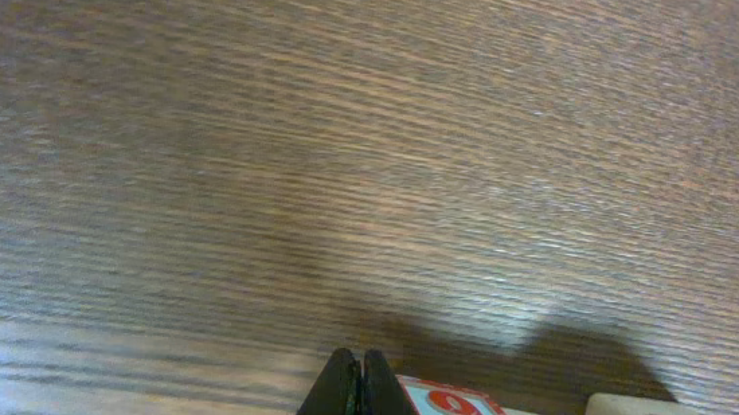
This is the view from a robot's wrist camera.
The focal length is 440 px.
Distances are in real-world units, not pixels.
How far off is the spot at pixel (461, 234) from the spot at pixel (507, 391)? -> 4.5 centimetres.
what's the real distance the spot at pixel (593, 243) to the spot at pixel (505, 82) -> 5.1 centimetres.
For this image, determine the depth of the spot at pixel (646, 388). -> 12.7 centimetres.
Guess how far the spot at pixel (505, 82) is from the lens. -> 11.8 centimetres.
At what distance from the camera does the spot at pixel (507, 391) appear? -> 12.0 centimetres.
For this image, determine the depth of the spot at pixel (147, 126). -> 10.4 centimetres.
